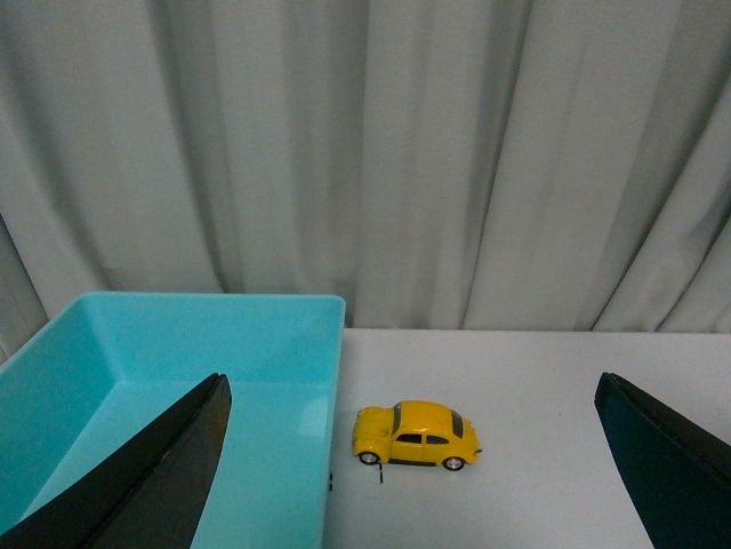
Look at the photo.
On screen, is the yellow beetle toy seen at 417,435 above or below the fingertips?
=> below
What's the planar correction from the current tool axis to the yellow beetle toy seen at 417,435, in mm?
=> right 33 mm; down 219 mm
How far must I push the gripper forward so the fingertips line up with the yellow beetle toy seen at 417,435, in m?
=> roughly 0.176 m
